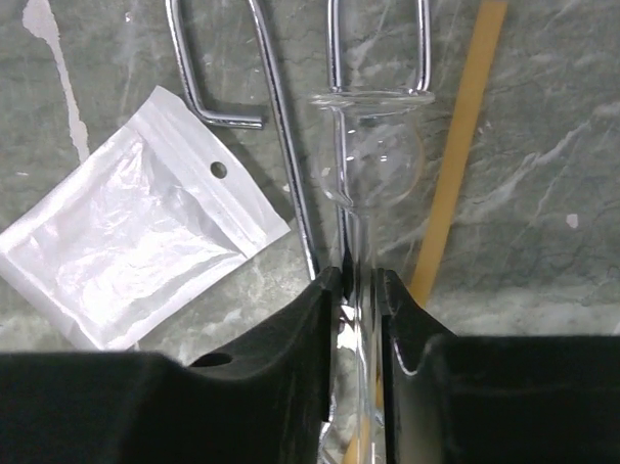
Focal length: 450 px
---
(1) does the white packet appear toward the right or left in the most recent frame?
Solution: left
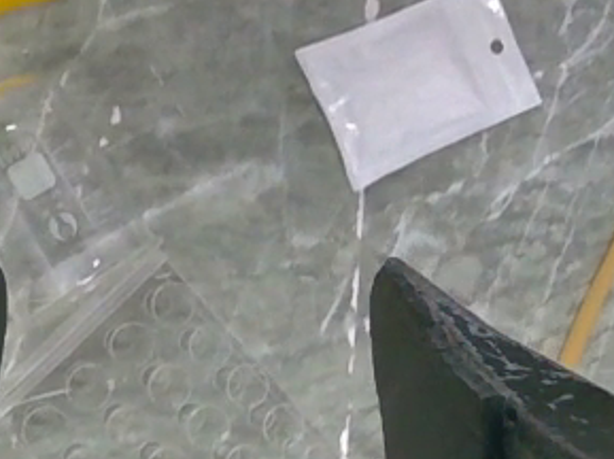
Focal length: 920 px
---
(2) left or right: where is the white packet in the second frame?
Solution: right
